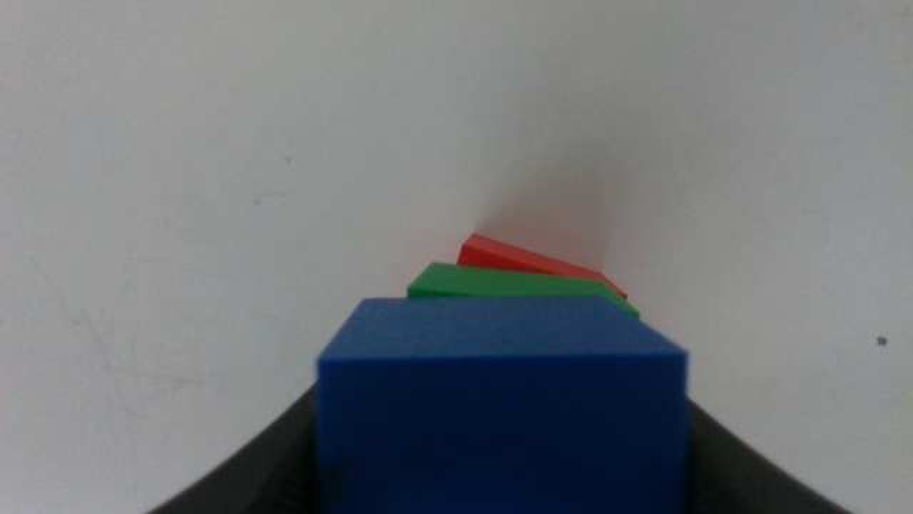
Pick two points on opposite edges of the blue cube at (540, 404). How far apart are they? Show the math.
Physical size ≈ 5.5 cm
Edge pixels: (318, 404), (686, 404)
Size in the image = 686 - 318 = 368 px
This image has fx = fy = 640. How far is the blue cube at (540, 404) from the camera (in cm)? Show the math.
Distance from the camera = focal length · physical size / size in the image = 640 · 5.5 / 368 = 9.6 cm
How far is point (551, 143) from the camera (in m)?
0.23
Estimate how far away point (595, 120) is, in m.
0.23
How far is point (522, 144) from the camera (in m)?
0.23
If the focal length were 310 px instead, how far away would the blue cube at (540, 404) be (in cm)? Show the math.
Distance from the camera = focal length · physical size / size in the image = 310 · 5.5 / 368 = 4.6 cm
